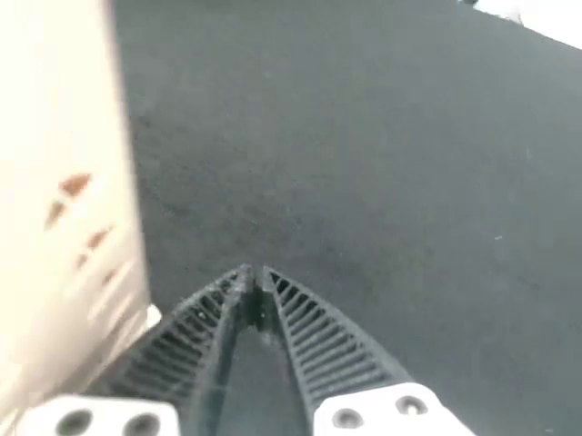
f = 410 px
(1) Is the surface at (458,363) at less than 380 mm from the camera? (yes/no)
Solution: Yes.
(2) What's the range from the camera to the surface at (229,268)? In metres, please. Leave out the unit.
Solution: 0.172
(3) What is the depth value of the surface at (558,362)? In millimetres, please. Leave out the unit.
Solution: 180
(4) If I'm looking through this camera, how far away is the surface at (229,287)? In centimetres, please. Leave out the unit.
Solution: 11.8
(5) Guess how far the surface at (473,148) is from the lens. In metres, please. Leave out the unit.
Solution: 0.233
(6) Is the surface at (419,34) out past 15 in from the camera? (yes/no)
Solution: No.
